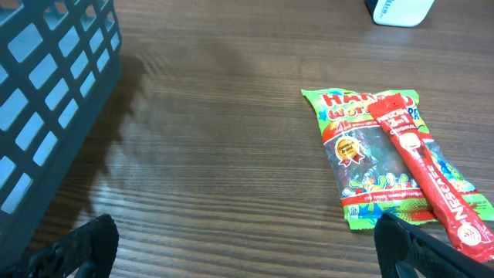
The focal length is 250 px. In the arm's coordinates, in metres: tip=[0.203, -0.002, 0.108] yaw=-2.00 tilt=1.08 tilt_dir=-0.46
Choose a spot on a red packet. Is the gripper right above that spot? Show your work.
Red packet: pixel (471, 235)
Going straight down, the gripper lands at: (235, 275)
Gap right in the image ≈ 0.181 m
Gap up in the image ≈ 0.025 m
Image right, in the arm's axes = (cos(yaw), sin(yaw)) = (cos(-2.00), sin(-2.00)) = (-0.416, -0.909)
Image up, in the arm's axes = (-sin(yaw), cos(yaw)) = (0.909, -0.416)
Move = gap right × image right + gap up × image up = 0.181 × (-0.416, -0.909) + 0.025 × (0.909, -0.416) = (-0.053, -0.175) m
New position = tip + move = (0.203, -0.002) + (-0.053, -0.175) = (0.150, -0.177) m
Distance to move = √((-0.053)² + (-0.175)²) = 0.183 m
Lined up (within 0.02 m)? 0.183 ≥ 0.02, so no
